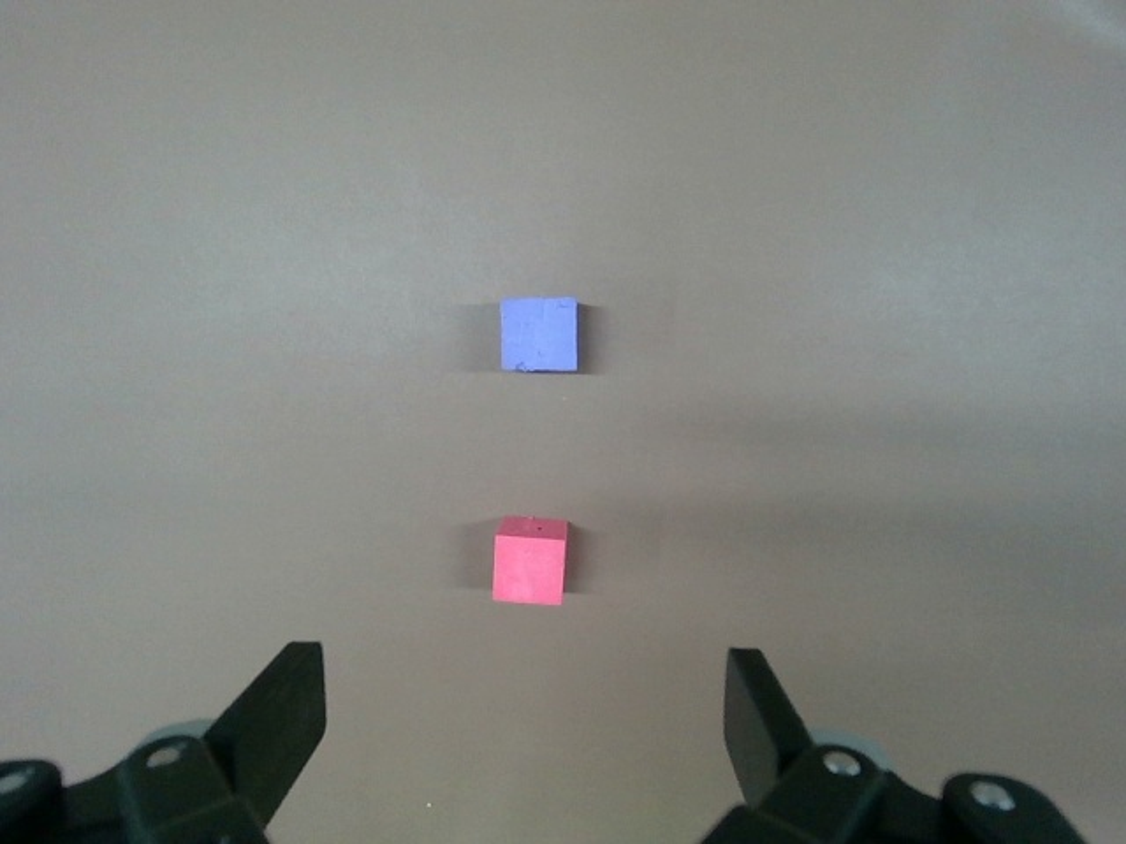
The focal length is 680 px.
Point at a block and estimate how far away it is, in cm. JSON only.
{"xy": [530, 545], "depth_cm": 57.9}
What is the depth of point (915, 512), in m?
0.626
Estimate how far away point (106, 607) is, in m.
0.660
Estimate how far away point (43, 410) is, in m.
0.635
